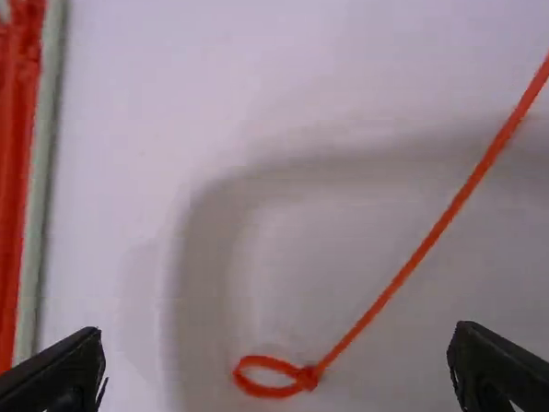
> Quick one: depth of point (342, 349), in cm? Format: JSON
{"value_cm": 17.0}
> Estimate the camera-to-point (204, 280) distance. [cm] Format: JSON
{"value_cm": 17.6}
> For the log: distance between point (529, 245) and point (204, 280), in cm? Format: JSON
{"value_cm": 14.1}
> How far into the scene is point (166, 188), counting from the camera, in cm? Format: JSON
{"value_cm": 22.6}
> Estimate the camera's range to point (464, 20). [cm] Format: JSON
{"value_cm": 16.1}
